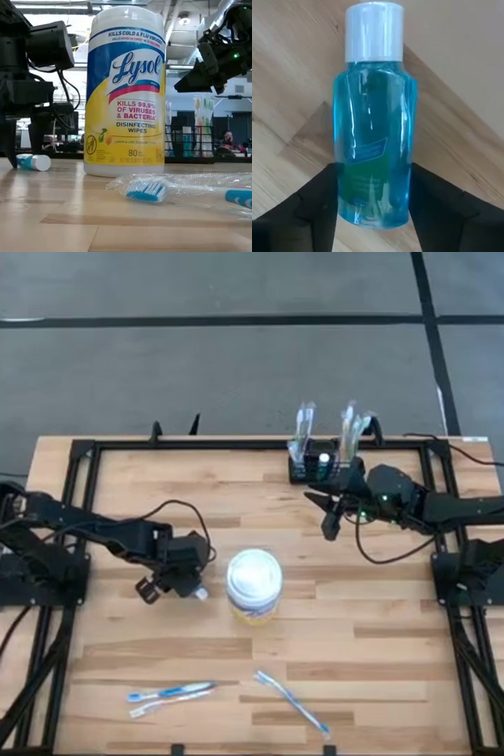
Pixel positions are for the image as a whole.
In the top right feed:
Prompt: Euclidean distance, fingertips → the white cap @ (374, 34), in cm?
Response: 6.0cm

